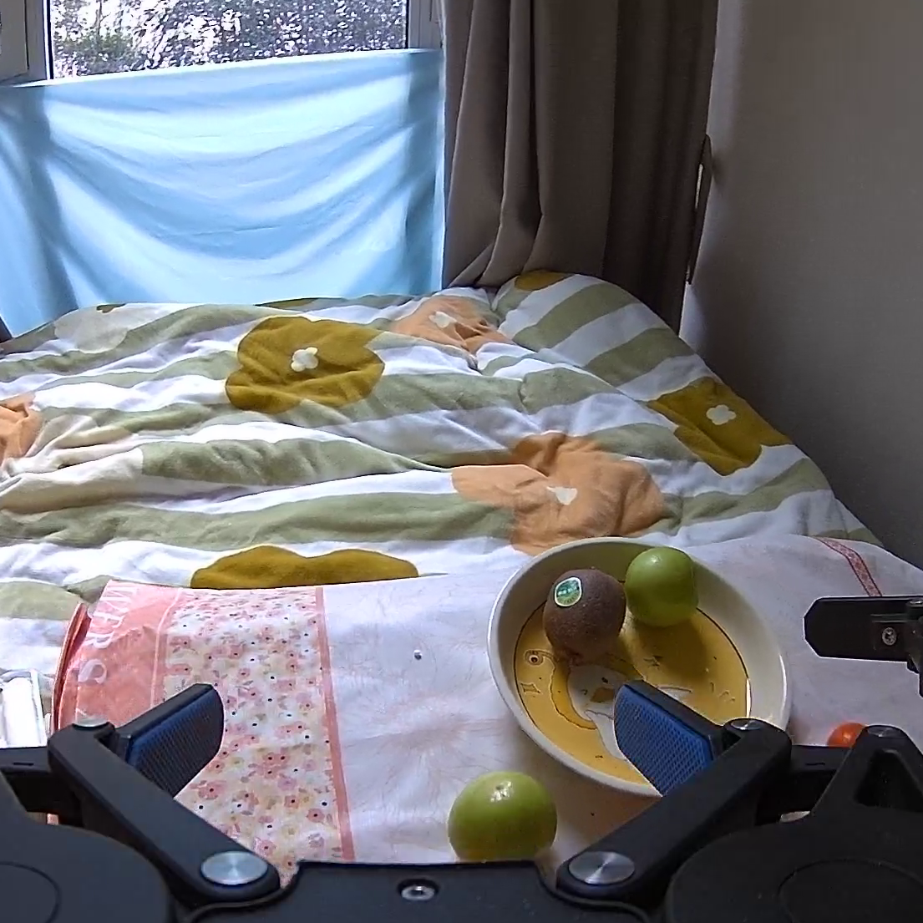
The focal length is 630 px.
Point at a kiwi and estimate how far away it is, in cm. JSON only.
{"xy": [587, 603], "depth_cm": 36.4}
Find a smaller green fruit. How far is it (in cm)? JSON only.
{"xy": [504, 814], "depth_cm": 26.6}
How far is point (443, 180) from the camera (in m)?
1.19
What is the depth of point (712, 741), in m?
0.10
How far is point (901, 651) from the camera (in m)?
0.13
